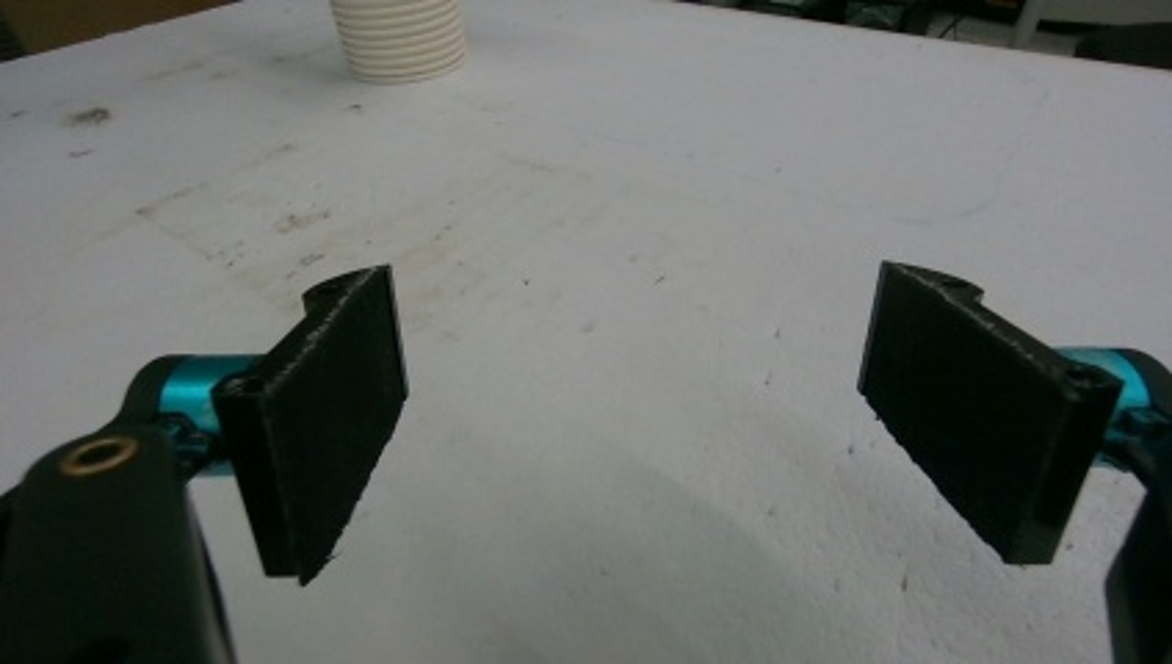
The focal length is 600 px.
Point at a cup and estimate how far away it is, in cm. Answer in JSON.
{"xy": [402, 34], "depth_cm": 33.2}
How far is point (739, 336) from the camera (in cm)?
17.8
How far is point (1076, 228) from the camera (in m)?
0.207
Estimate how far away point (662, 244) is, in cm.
21.4
